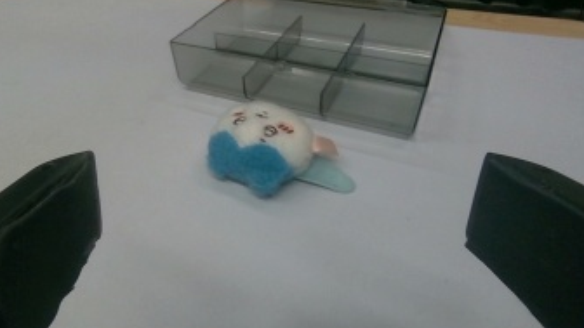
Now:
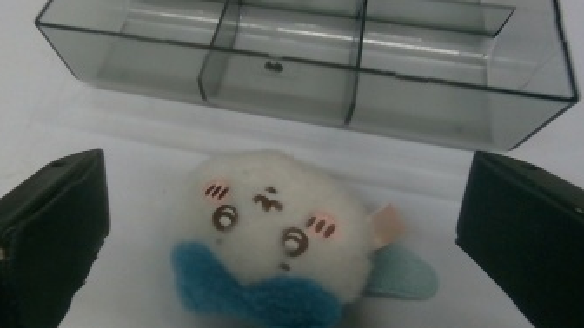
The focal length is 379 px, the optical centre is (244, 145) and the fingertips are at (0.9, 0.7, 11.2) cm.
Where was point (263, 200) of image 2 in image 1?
[260, 115]
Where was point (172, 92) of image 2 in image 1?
[229, 95]
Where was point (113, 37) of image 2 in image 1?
[208, 51]
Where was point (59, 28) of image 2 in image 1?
[181, 45]
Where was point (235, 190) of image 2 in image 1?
[247, 112]
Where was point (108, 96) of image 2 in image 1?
[193, 94]
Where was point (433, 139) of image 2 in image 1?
[372, 127]
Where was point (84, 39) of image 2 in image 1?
[192, 52]
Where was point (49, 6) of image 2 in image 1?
[179, 37]
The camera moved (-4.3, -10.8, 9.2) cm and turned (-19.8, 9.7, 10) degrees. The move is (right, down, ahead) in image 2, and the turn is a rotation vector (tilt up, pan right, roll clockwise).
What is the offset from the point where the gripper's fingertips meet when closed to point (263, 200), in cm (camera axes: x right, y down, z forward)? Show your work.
In image 1: (260, 115)
Lens distortion: small
With the camera's turn undone = (260, 115) rotated by (19.8, -9.7, -10) degrees = (175, -24)
Parallax in y = -24 − 200 = -224 px
Pixels from centre = -24 − 145 = -169 px
Depth = (focal length × move down − pixels from centre × move ahead) ÷ parallax = (379 × (-10.8) − (-169) × 9.2) ÷ (-224) = (-4093.2 − (-1554.8)) ÷ (-224) = -2538.4 ÷ (-224) = 11.3 cm
Right of the camera = (x − centre x) × depth ÷ focal length = (263 − 244) × 11.3 ÷ 379 = 0.6 cm
Down from the camera = (y − centre y) × depth ÷ focal length = (200 − 145) × 11.3 ÷ 379 = 1.6 cm
Offset = (right, down, depth) − fingertips = (0.6, 1.6, 11.3) − (0.9, 0.7, 11.2) = (-0.3, 0.9, 0.1) cm
Would closing now pinch that exact spot? yes
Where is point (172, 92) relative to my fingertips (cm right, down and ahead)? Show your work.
In image 1: (229, 95)
Lens distortion: small
With the camera's turn undone = (229, 95) rotated by (19.8, -9.7, -10) degrees = (135, -43)
Parallax in y = -43 − 92 = -135 px
Pixels from centre = -43 − 145 = -188 px
Depth = (focal length × move down − pixels from centre × move ahead) ÷ parallax = (379 × (-10.8) − (-188) × 9.2) ÷ (-135) = (-4093.2 − (-1729.6)) ÷ (-135) = -2363.6 ÷ (-135) = 17.5 cm
Right of the camera = (x − centre x) × depth ÷ focal length = (172 − 244) × 17.5 ÷ 379 = -3.3 cm
Down from the camera = (y − centre y) × depth ÷ focal length = (92 − 145) × 17.5 ÷ 379 = -2.4 cm
Offset = (right, down, depth) − fingertips = (-3.3, -2.4, 17.5) − (0.9, 0.7, 11.2) = (-4.2, -3.1, 6.3) cm
Would closing now pinch that exact spot? no
